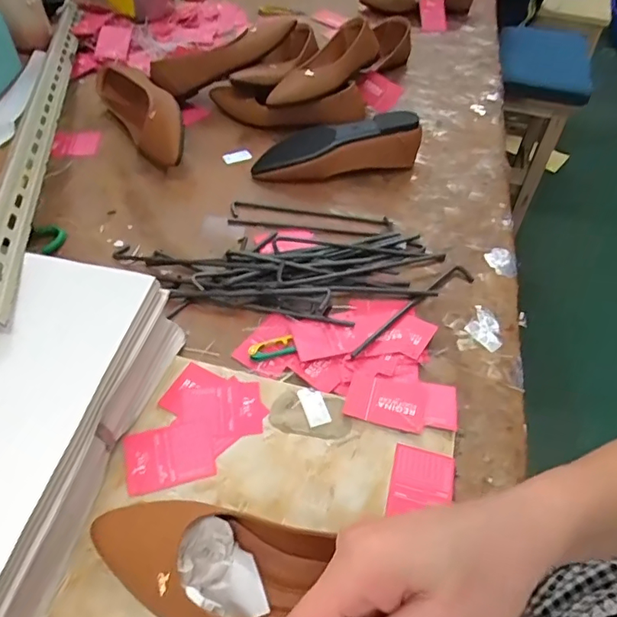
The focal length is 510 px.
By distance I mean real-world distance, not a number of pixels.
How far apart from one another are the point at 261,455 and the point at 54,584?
0.180m

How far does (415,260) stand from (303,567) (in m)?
0.378

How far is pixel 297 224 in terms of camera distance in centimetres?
68.0

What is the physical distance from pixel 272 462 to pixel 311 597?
0.229 meters

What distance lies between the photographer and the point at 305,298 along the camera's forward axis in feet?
1.791

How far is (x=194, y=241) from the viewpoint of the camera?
0.650 m

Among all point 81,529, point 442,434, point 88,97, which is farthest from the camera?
point 88,97

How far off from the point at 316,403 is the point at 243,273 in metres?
0.176

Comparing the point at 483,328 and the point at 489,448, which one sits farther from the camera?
the point at 483,328

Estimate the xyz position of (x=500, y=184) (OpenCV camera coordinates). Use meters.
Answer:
(0.280, -0.181, 0.745)

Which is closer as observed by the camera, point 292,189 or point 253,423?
point 253,423

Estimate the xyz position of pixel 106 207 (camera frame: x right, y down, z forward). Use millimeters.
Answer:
(-266, -133, 674)

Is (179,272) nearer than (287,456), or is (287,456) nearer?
(287,456)

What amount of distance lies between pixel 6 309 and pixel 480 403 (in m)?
0.432

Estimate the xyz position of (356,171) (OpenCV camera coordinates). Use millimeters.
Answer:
(67, -194, 721)

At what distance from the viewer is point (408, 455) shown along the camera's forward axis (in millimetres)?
458

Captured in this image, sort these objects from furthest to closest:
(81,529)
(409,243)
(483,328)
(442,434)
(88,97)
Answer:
(88,97) > (409,243) > (483,328) > (442,434) > (81,529)

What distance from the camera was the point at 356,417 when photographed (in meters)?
0.476

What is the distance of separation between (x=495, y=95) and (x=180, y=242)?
63.1cm

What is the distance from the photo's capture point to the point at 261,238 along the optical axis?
0.646 m

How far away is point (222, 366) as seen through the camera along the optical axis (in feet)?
1.665

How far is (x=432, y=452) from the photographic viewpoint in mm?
461

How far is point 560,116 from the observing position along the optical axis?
129.1 cm
